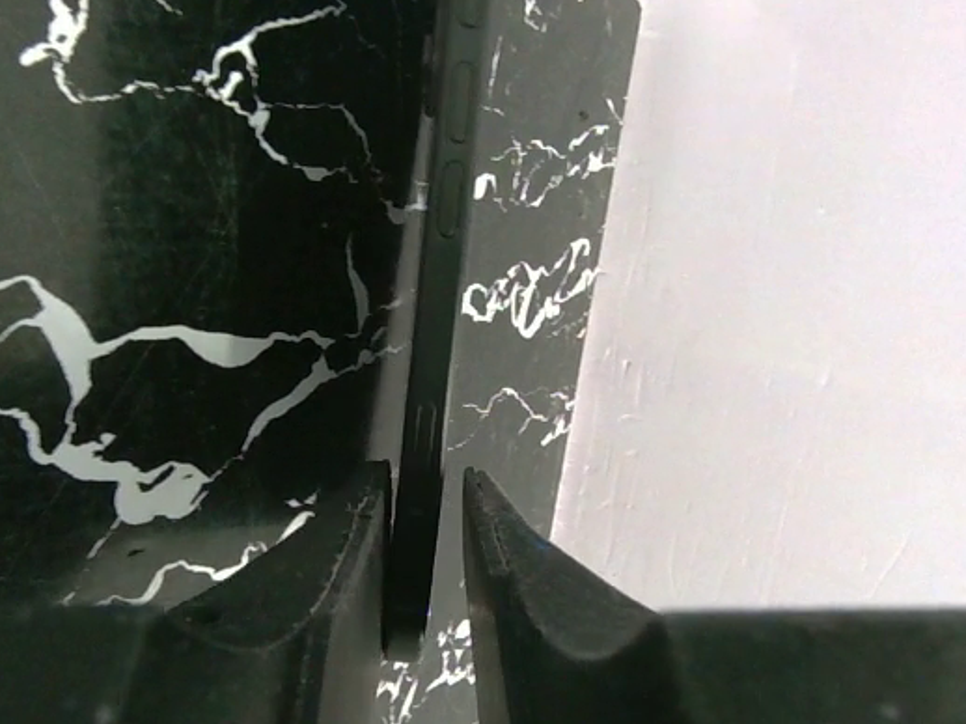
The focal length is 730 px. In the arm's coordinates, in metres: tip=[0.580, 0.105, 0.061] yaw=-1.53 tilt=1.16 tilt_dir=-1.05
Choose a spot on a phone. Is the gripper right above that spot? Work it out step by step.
Phone: pixel (435, 282)
Spot straight below the gripper: (296, 452)
Error right in the image: about 0.001 m
Error up in the image: about 0.043 m
Image right, in the arm's axes = (cos(yaw), sin(yaw)) = (cos(-1.53), sin(-1.53)) = (0.041, -0.999)
Image up, in the arm's axes = (-sin(yaw), cos(yaw)) = (0.999, 0.041)
Move = error right * image right + error up * image up = 0.001 * (0.041, -0.999) + 0.043 * (0.999, 0.041) = (0.043, 0.001) m
Target = tip + move = (0.580, 0.105) + (0.043, 0.001) = (0.623, 0.106) m
Distance to move = sqrt(0.043^2 + 0.001^2) = 0.043 m
Lined up (within 0.02 m)? 0.043 >= 0.02, so no
